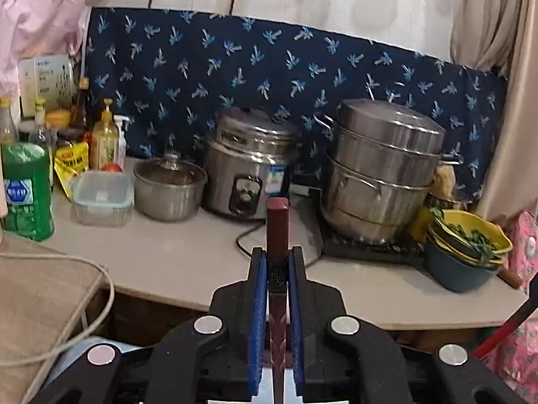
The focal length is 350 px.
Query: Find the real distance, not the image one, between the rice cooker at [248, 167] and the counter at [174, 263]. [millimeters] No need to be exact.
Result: 290
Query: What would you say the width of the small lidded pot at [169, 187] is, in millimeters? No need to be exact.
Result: 191
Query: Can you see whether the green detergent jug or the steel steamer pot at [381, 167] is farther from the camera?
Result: steel steamer pot
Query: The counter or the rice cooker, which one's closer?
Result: counter
